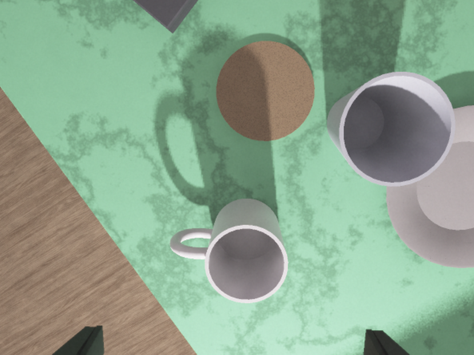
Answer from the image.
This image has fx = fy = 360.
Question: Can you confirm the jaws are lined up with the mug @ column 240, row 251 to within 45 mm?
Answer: Nope

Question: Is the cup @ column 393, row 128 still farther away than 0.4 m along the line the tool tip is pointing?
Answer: Nope

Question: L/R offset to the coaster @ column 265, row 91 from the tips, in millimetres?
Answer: 28 mm right

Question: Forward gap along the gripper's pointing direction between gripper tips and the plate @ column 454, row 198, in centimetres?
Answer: 25.4 cm

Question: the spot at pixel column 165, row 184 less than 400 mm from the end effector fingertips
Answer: Yep

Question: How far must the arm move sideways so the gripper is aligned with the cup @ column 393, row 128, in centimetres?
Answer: 14.7 cm right

